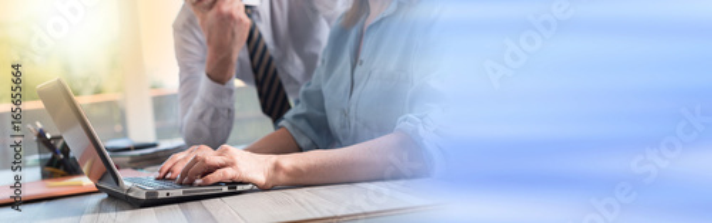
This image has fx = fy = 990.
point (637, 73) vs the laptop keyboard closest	Point (637, 73)
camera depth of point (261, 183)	1.46m
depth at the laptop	1.42m
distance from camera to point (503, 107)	1.31m
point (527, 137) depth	1.30m
